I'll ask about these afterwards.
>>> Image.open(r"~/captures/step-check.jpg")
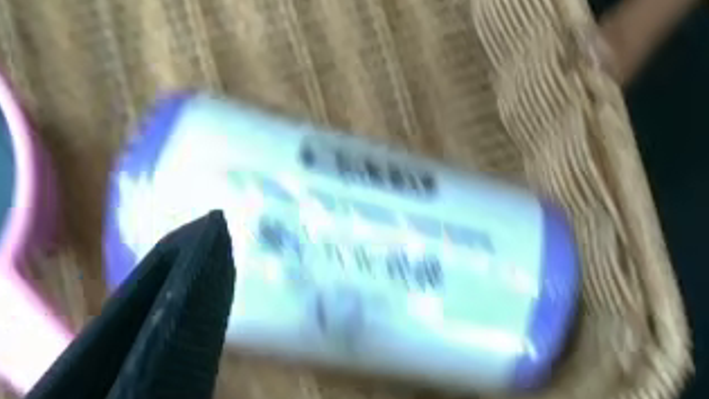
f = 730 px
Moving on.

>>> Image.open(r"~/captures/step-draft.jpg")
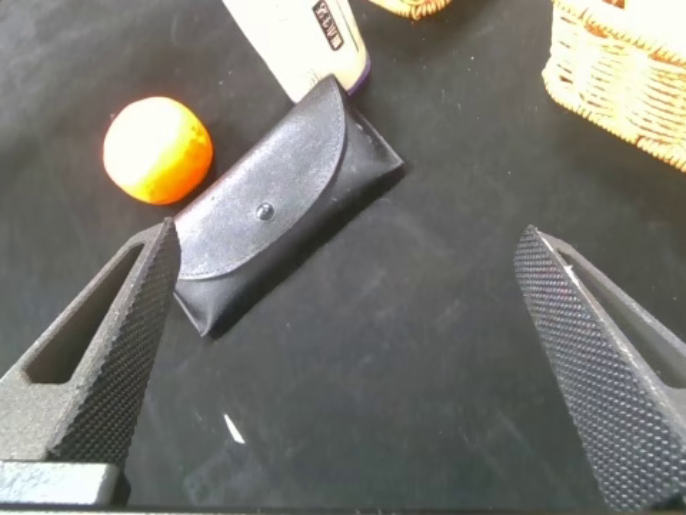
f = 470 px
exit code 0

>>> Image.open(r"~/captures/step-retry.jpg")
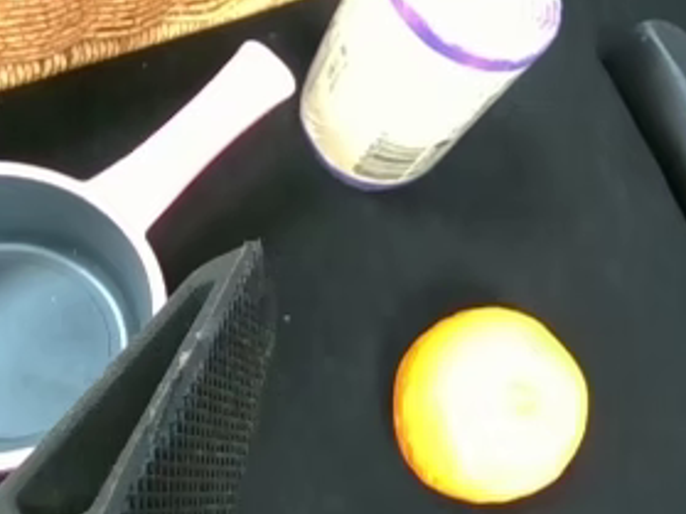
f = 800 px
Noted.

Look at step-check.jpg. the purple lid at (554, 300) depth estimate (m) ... 0.18
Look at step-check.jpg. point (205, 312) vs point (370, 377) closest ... point (205, 312)
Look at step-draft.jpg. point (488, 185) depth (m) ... 0.26
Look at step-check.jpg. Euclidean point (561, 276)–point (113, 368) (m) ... 0.13
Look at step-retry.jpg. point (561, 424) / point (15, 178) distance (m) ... 0.19
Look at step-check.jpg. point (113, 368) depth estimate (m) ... 0.09
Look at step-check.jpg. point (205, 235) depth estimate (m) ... 0.11
